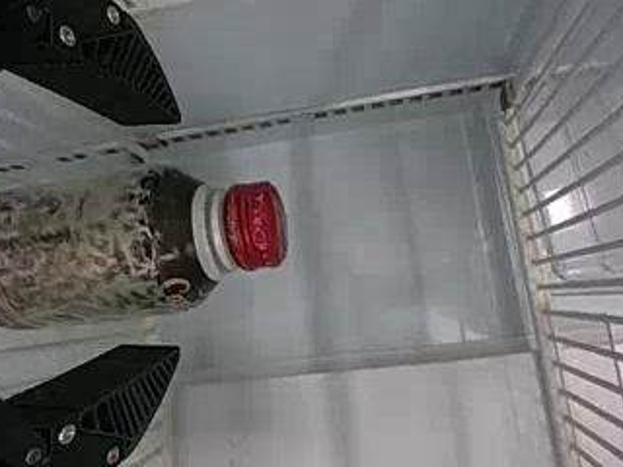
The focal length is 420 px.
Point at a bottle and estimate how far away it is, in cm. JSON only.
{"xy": [86, 251], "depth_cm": 15.8}
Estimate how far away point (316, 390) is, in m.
0.31
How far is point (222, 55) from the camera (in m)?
0.23
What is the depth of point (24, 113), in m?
0.23
